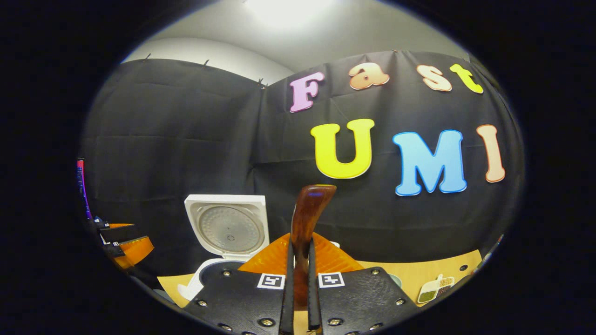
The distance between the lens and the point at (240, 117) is 103 centimeters.
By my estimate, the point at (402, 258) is 43 centimeters from the camera.
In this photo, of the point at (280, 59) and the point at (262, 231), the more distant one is the point at (280, 59).
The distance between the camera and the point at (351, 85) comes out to 66 centimeters.
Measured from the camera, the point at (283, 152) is 89 centimeters away.
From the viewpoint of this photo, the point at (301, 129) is 83 centimeters away.
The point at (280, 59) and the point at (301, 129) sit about 201 centimeters from each other.
